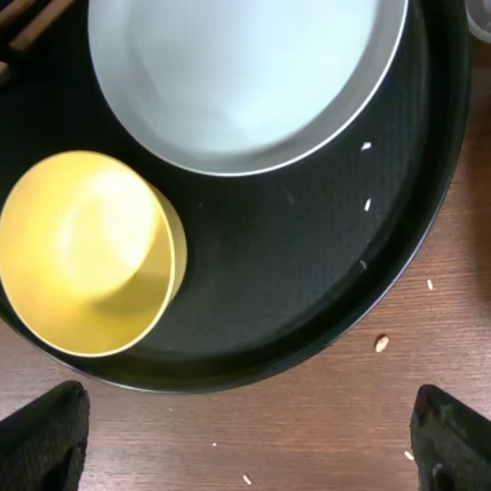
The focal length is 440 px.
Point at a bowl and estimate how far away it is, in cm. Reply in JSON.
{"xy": [92, 247], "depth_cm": 30.3}
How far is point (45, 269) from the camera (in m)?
0.29
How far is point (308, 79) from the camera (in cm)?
25.6
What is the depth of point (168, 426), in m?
0.31
